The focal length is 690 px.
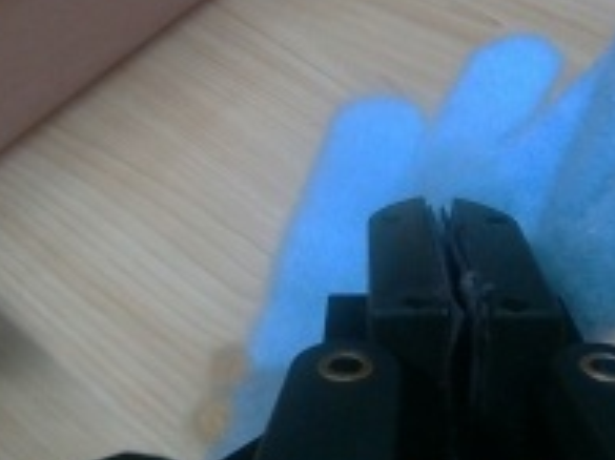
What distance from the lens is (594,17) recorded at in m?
0.305

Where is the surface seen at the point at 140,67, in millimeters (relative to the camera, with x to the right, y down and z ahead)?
(-77, -76, 330)

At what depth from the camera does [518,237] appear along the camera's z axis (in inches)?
3.94

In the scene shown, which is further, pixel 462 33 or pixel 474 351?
pixel 462 33

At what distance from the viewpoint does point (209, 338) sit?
245 millimetres

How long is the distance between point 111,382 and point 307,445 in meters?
0.194

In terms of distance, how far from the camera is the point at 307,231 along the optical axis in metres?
0.258

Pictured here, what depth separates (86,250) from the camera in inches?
10.84

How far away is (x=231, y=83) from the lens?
0.315m

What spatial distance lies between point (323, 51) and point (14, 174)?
0.145m

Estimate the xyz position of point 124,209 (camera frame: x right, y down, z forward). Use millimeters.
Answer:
(-73, -8, 284)

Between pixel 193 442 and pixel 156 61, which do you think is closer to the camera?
pixel 193 442

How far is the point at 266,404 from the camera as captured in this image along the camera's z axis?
22.6 cm

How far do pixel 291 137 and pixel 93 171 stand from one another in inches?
3.35

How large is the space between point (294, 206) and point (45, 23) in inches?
4.95

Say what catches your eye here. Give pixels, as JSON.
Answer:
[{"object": "blue glove", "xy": [585, 137]}]

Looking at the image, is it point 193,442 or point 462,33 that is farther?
point 462,33

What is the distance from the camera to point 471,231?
0.104 metres
